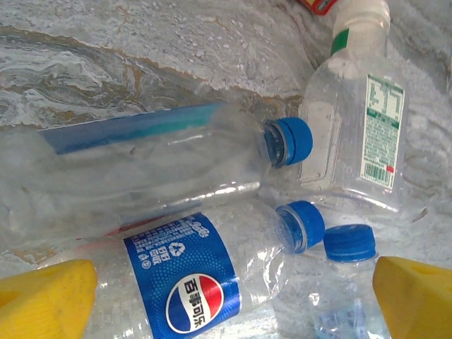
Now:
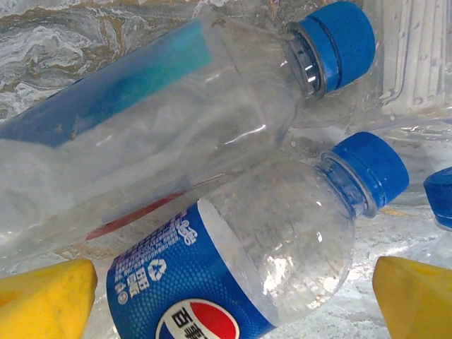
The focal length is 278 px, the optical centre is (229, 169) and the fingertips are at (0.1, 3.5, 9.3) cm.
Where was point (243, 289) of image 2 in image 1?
[236, 274]
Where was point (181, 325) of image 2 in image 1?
[189, 291]
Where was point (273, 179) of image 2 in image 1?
[256, 212]
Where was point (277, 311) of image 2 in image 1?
[251, 295]
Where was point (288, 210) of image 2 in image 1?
[263, 233]
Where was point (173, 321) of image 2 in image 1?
[184, 287]
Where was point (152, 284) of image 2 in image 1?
[173, 258]
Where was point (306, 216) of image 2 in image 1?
[272, 239]
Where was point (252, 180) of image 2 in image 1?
[240, 208]
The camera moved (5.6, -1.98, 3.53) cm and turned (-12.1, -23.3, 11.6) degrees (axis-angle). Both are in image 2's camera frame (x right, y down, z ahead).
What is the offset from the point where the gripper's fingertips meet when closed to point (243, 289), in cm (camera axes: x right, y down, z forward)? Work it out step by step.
Match in image 1: (236, 274)
Lens distortion: small
Corrected for the turn = (236, 274) rotated by (12.1, 23.3, -11.6) degrees = (370, 203)
Parallax in x = 370 - 243 = 127 px
Pixels from centre = 370 - 229 = 141 px
Depth = (focal length * move right - pixels from centre * move ahead) / parallax = (278 * 5.6 - 141 * 3.53) / 127 = (1556.8 - 497.73) / 127 = 1059.07 / 127 = 8.3 cm
Right of the camera = (x - centre x) * depth / focal length = (243 - 229) * 8.3 / 278 = 0.4 cm
Down from the camera = (y - centre y) * depth / focal length = (289 - 169) * 8.3 / 278 = 3.6 cm
From the fingertips = (right, down, depth) - fingertips = (0.4, 3.6, 8.3) - (0.1, 3.5, 9.3) = (0.3, 0.1, -1.0) cm
Would closing now pinch that exact spot? yes
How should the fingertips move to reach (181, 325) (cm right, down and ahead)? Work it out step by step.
Match in image 1: (189, 291)
Lens distortion: small
Corrected for the turn = (189, 291) rotated by (12.1, 23.3, -11.6) degrees = (322, 223)
Parallax in x = 322 - 181 = 141 px
Pixels from centre = 322 - 229 = 93 px
Depth = (focal length * move right - pixels from centre * move ahead) / parallax = (278 * 5.6 - 93 * 3.53) / 141 = (1556.8 - 328.29) / 141 = 1228.51 / 141 = 8.7 cm
Right of the camera = (x - centre x) * depth / focal length = (181 - 229) * 8.7 / 278 = -1.5 cm
Down from the camera = (y - centre y) * depth / focal length = (325 - 169) * 8.7 / 278 = 4.9 cm
From the fingertips = (right, down, depth) - fingertips = (-1.5, 4.9, 8.7) - (0.1, 3.5, 9.3) = (-1.6, 1.4, -0.6) cm
Would closing now pinch that exact spot? maybe
